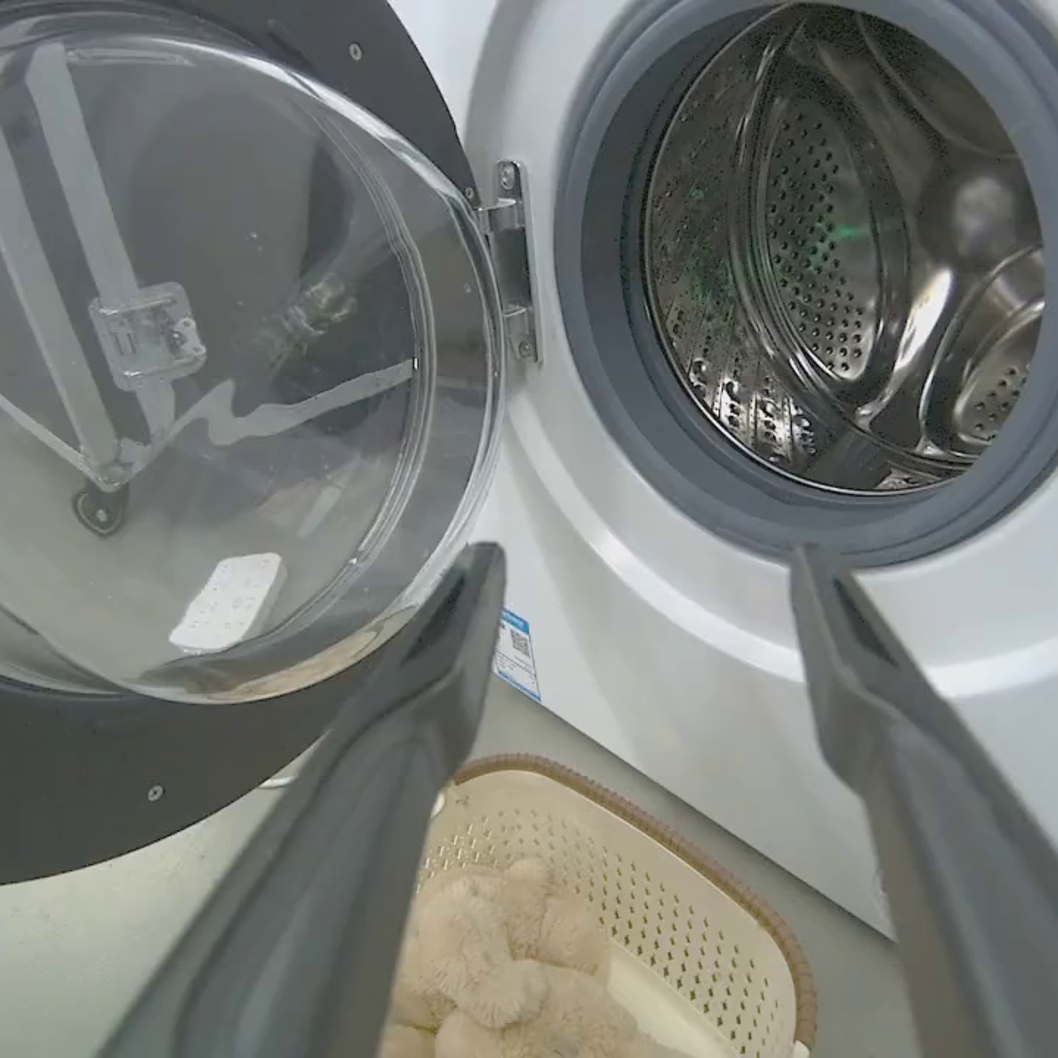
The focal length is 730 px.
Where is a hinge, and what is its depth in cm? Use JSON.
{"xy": [503, 218], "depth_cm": 49.8}
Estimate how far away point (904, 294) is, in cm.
71.7
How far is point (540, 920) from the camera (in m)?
0.515
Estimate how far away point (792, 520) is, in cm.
46.9
